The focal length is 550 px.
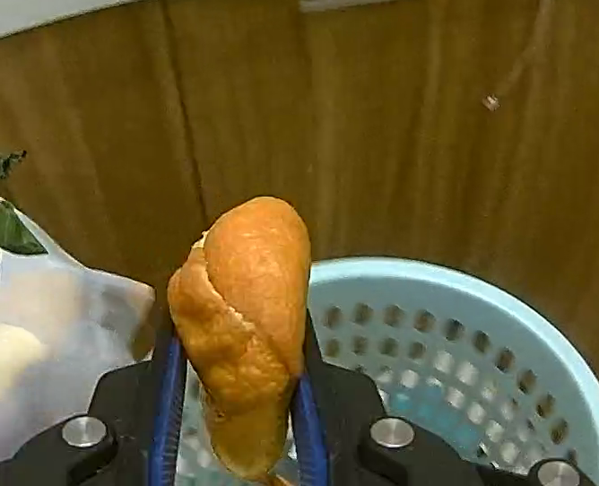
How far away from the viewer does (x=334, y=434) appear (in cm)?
8.3

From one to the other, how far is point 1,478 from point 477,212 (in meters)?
0.817

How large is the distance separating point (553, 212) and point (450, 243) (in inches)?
7.02

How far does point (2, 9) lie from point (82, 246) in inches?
11.34

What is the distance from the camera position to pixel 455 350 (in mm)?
357

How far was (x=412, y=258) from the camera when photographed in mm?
830

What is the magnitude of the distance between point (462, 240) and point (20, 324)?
71.5cm

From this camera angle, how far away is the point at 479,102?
0.673m

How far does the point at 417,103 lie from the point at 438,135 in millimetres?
66

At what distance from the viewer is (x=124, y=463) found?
7.6 cm

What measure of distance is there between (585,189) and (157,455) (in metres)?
0.690

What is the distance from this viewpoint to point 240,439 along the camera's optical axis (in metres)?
0.107

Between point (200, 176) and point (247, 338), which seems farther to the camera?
point (200, 176)

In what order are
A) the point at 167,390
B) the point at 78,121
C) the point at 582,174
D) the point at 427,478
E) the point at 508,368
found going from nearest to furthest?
the point at 427,478, the point at 167,390, the point at 508,368, the point at 78,121, the point at 582,174

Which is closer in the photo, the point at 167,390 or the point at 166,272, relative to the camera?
the point at 167,390

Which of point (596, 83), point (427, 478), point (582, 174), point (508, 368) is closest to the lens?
point (427, 478)

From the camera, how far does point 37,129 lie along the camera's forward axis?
1.579 ft

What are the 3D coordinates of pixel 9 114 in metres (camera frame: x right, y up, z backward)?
(-0.273, 0.119, -0.460)

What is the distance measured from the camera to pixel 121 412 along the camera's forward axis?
0.087 metres

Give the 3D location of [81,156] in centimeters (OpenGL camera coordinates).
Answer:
(-22.0, 8.6, -52.1)

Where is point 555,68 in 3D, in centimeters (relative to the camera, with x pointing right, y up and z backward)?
(32.6, 20.9, -61.5)

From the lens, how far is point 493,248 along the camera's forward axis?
2.866 ft

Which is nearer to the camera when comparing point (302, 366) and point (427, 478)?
point (427, 478)
